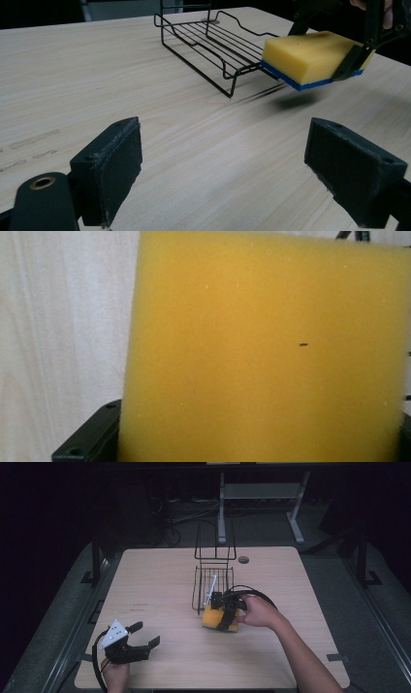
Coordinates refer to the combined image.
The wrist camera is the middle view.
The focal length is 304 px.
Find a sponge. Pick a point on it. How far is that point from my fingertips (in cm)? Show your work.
Where the fingertips would meet: at (239, 409), depth ≈ 11.2 cm
Sponge: at (262, 398), depth ≈ 6.2 cm
Ahead = object depth - fingertip depth = 6.2 - 11.2 = -5.0 cm
Right of the fingertips ≈ 0.1 cm
Down from the fingertips ≈ -0.5 cm
Straight-line distance = sqrt(ahead^2 + right^2 + down^2) = sqrt((-5.0)^2 + 0.1^2 + (-0.5)^2) = 5.0 cm
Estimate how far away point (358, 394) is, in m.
0.063
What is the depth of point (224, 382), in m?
0.062
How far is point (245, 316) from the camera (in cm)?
6.2
